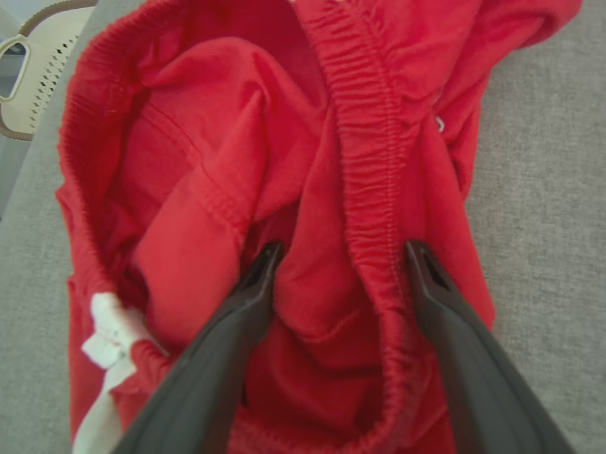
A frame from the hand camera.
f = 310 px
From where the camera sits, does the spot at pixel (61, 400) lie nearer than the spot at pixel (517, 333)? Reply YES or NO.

NO.

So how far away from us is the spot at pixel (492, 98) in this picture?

4.2 in.

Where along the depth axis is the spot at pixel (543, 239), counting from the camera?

3.5 in.

